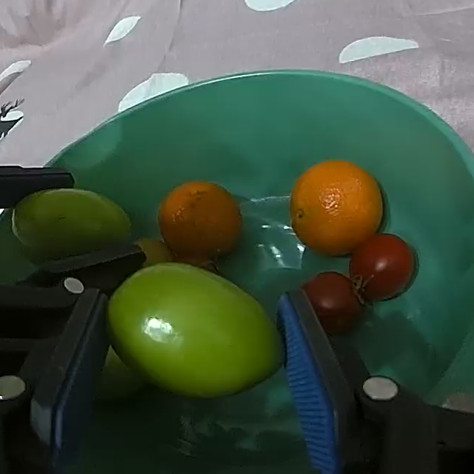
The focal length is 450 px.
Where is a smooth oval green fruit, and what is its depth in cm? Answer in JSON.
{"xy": [185, 326], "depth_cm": 10.0}
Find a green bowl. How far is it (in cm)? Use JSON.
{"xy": [173, 462], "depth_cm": 15.5}
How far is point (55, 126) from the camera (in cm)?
42.6
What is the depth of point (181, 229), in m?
0.23
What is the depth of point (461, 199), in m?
0.14
